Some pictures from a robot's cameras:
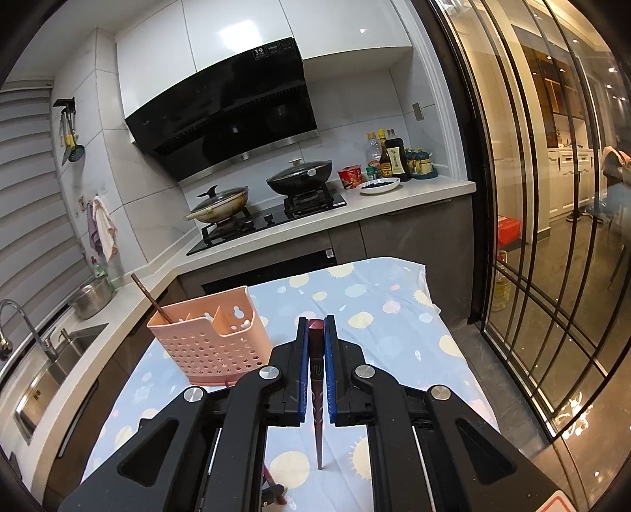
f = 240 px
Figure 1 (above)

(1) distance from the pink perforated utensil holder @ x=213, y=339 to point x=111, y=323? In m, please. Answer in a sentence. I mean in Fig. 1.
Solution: From the pink perforated utensil holder @ x=213, y=339 to point x=111, y=323 it is 0.607 m.
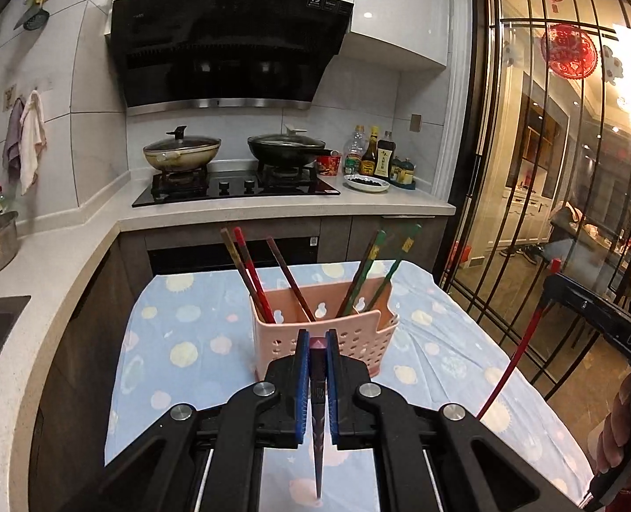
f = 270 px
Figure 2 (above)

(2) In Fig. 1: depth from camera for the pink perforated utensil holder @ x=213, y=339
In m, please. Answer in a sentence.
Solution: The depth of the pink perforated utensil holder @ x=213, y=339 is 0.323 m.
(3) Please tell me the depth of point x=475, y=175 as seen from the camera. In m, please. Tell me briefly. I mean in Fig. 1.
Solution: Point x=475, y=175 has a depth from the camera of 0.823 m.
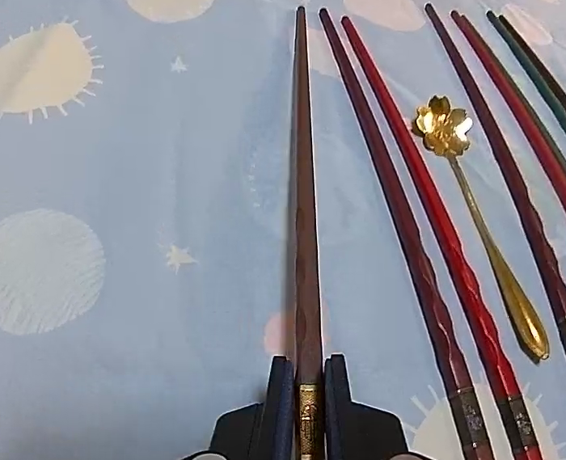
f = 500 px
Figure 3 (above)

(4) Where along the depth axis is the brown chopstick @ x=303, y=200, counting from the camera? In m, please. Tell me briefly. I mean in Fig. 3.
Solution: The brown chopstick @ x=303, y=200 sits 0.176 m from the camera.
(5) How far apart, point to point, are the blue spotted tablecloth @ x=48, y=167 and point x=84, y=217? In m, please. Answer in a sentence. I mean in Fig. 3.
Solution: The direct distance between the blue spotted tablecloth @ x=48, y=167 and point x=84, y=217 works out to 0.028 m.
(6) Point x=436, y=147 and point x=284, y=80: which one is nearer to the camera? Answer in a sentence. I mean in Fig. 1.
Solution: Measured from the camera, the closer of point x=436, y=147 and point x=284, y=80 is point x=284, y=80.
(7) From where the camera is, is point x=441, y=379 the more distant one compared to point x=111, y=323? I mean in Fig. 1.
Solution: No.
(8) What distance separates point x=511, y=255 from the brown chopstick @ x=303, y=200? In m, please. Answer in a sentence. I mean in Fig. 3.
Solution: The segment joining point x=511, y=255 and the brown chopstick @ x=303, y=200 has a length of 0.086 m.
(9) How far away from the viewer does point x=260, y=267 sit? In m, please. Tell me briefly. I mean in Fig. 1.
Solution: Looking through the camera, point x=260, y=267 is about 0.950 m away.
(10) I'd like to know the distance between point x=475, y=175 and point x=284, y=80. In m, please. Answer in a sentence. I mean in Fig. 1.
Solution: Point x=284, y=80 lies at a distance from point x=475, y=175 of about 0.908 m.
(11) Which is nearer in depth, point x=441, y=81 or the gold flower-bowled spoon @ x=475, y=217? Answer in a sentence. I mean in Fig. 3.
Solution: Of the gold flower-bowled spoon @ x=475, y=217 and point x=441, y=81, the one nearer the lens is the gold flower-bowled spoon @ x=475, y=217.
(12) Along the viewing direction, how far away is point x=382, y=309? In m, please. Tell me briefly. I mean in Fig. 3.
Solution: The distance between the lens and point x=382, y=309 is 0.161 m.
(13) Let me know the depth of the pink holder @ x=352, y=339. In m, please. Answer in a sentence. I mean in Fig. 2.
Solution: Judging by eye, the pink holder @ x=352, y=339 is 0.302 m from the camera.
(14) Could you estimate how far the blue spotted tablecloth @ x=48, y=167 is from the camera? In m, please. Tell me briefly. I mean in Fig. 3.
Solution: The blue spotted tablecloth @ x=48, y=167 sits 0.169 m from the camera.
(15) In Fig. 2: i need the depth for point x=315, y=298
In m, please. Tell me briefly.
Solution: Point x=315, y=298 has a depth from the camera of 0.333 m.
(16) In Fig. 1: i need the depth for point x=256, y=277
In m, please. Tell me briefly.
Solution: The depth of point x=256, y=277 is 0.972 m.
